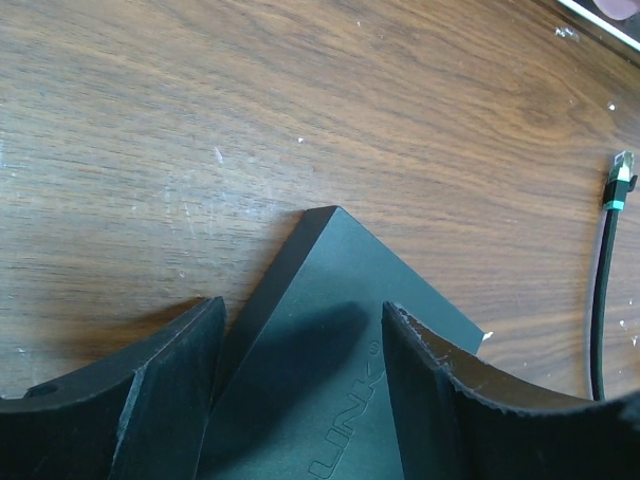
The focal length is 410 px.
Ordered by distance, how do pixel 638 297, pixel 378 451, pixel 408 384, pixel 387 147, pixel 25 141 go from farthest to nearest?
pixel 638 297, pixel 387 147, pixel 378 451, pixel 25 141, pixel 408 384

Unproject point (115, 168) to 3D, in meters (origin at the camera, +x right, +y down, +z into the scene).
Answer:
(-0.068, -0.024, 0.138)

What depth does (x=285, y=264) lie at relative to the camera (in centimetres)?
15.4

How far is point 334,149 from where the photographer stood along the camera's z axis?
179 mm

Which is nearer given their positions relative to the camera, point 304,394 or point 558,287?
point 304,394

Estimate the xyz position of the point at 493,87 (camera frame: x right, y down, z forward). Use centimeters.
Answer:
(9.8, -8.6, 23.1)

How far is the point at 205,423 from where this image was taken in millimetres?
125

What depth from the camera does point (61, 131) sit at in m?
0.13

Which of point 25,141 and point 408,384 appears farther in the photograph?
point 25,141

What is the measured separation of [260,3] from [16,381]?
15.7cm

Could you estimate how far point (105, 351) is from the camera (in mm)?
136

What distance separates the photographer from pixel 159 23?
0.14 m

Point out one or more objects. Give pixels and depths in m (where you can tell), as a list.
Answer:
- switch (329,387): 0.147 m
- black cable (620,180)

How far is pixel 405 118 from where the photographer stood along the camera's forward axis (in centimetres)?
19.9

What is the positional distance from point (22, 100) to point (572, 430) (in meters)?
0.16

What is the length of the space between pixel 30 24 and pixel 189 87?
1.92 inches

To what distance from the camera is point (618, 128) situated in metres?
0.30

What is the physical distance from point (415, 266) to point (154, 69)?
0.459 ft
